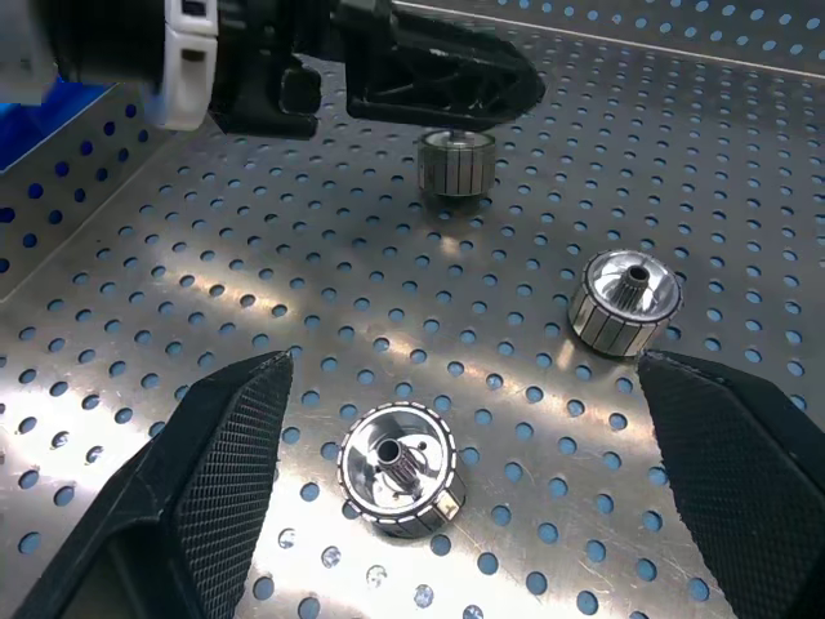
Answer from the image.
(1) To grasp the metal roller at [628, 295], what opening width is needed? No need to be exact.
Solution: About 4 cm
